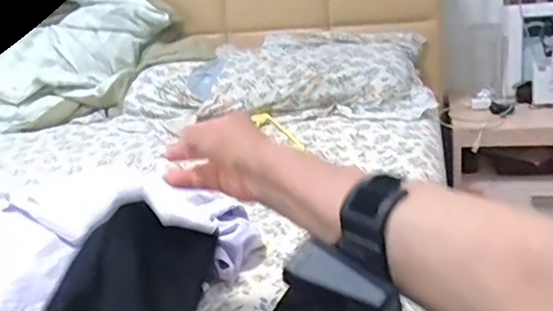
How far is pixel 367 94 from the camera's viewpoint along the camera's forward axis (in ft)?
4.00

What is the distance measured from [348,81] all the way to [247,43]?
42.1 centimetres

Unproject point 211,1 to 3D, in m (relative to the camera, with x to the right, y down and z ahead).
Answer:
(-0.185, -0.436, 1.585)

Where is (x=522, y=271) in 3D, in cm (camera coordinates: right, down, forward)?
(12.1, 5.7, 27.6)

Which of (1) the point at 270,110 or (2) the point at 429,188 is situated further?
(1) the point at 270,110

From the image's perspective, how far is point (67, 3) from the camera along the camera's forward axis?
4.944ft

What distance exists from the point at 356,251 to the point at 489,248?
83mm

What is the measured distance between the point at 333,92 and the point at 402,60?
194 millimetres

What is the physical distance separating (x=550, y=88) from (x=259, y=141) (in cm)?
115.5

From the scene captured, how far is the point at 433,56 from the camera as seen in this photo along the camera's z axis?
1.50 m

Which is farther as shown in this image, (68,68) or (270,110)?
(68,68)

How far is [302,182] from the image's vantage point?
395mm

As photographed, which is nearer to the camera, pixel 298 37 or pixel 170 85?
pixel 170 85

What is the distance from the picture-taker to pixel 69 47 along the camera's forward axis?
1.49m

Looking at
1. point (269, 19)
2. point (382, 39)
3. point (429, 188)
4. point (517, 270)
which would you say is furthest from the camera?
point (269, 19)

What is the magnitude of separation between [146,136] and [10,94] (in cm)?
40.6

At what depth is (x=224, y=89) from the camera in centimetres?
128.4

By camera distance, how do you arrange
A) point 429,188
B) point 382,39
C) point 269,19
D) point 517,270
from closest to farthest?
point 517,270 < point 429,188 < point 382,39 < point 269,19

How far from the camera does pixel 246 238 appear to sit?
689mm

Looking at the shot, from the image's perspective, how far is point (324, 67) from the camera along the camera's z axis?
1298 millimetres

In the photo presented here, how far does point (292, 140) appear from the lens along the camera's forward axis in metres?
1.12

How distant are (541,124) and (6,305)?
1.24m

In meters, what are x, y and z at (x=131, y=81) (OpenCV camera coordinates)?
(-0.355, -0.182, 1.368)
